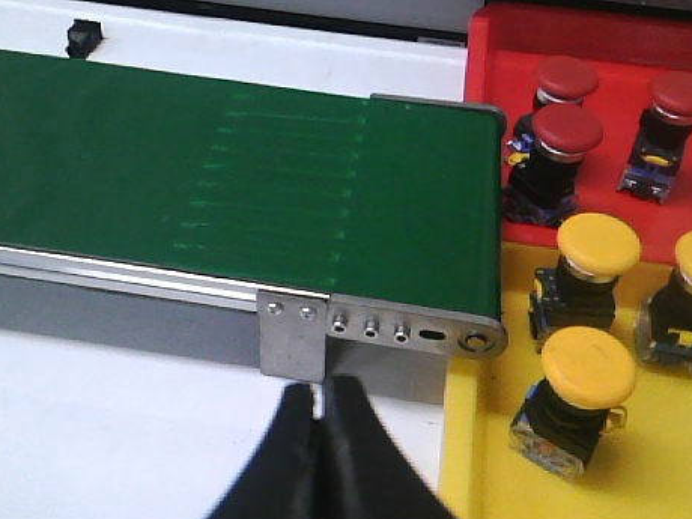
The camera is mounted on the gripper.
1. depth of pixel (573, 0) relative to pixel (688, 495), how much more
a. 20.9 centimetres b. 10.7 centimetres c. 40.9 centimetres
a
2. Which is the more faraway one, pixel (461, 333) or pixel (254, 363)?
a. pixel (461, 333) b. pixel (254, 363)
b
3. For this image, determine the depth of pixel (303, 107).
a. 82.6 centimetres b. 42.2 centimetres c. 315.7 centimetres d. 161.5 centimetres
b
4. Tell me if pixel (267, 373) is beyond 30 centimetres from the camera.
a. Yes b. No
a
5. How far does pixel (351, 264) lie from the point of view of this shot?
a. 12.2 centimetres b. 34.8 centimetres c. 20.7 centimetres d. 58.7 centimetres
b
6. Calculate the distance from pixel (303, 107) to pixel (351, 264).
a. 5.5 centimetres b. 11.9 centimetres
b
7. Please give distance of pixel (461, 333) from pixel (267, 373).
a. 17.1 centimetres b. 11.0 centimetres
b
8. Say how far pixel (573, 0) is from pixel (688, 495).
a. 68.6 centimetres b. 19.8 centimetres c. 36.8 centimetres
c
